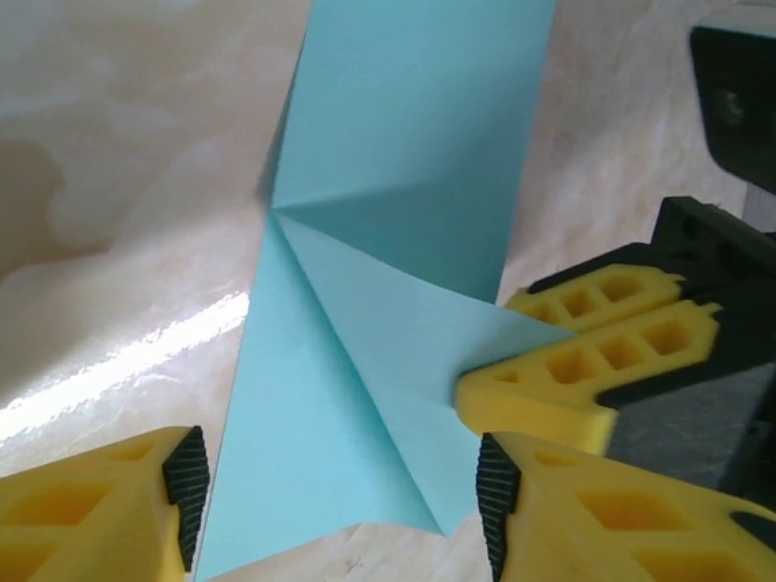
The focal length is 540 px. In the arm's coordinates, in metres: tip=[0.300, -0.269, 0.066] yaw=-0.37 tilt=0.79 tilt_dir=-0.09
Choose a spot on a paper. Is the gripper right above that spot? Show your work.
Paper: pixel (402, 202)
Where the gripper would land: (196, 363)
Error right in the image ≈ 0.072 m
Error up in the image ≈ 0.032 m
Image right, in the arm's axes = (cos(yaw), sin(yaw)) = (cos(-0.37), sin(-0.37)) = (0.932, -0.362)
Image up, in the arm's axes = (-sin(yaw), cos(yaw)) = (0.362, 0.932)
Move = error right · image right + error up · image up = 0.072 · (0.932, -0.362) + 0.032 · (0.362, 0.932) = (0.079, 0.004) m
New position = tip + move = (0.300, -0.269) + (0.079, 0.004) = (0.379, -0.265) m
Length of the move = √(0.079² + 0.004²) = 0.079 m
Lined up (within 0.02 m)? 0.079 ≥ 0.02, so no
